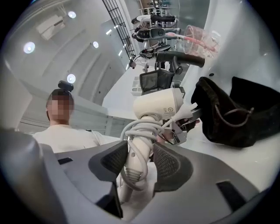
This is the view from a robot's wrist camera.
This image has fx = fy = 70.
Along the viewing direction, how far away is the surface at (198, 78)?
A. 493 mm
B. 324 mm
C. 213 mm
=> C
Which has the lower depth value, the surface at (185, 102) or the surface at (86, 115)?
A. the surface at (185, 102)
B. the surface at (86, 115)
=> A
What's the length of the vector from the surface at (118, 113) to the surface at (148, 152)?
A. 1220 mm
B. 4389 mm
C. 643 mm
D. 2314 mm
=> D
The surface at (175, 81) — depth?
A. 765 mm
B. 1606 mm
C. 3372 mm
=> B
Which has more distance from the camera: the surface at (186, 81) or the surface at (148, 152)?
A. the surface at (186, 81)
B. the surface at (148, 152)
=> A
